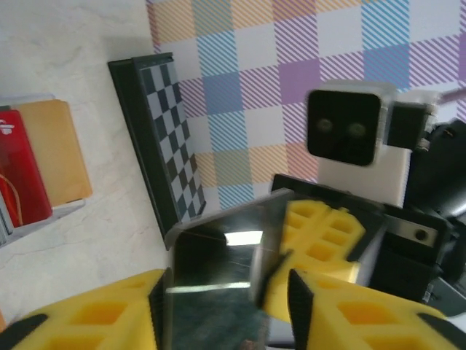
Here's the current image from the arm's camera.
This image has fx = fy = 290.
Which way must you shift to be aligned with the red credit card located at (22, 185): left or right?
Left.
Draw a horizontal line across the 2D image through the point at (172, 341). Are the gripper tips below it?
No.
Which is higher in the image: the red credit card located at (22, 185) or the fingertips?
The red credit card located at (22, 185).
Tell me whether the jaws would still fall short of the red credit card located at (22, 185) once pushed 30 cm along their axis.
No.
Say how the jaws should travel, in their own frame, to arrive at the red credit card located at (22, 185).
Left 15.7 cm, down 2.8 cm and forward 12.2 cm.
